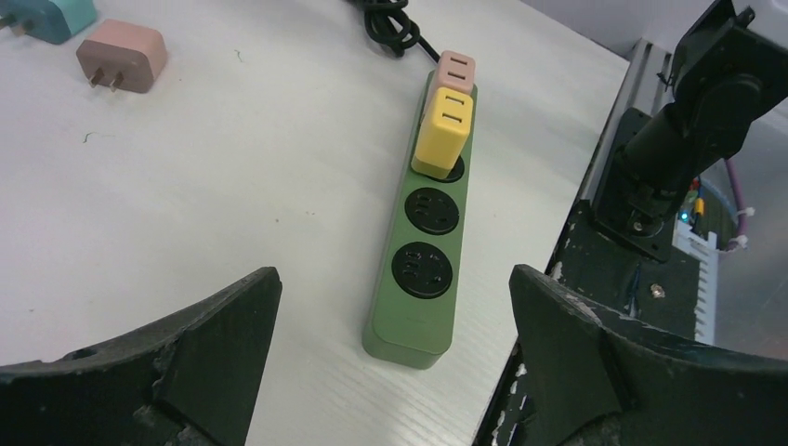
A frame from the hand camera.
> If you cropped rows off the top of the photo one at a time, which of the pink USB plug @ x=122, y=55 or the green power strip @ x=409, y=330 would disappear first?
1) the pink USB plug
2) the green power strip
1) the pink USB plug
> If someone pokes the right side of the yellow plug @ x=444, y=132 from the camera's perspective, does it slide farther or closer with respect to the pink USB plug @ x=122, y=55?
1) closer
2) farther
1) closer
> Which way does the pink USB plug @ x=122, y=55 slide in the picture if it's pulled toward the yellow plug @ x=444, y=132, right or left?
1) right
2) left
1) right
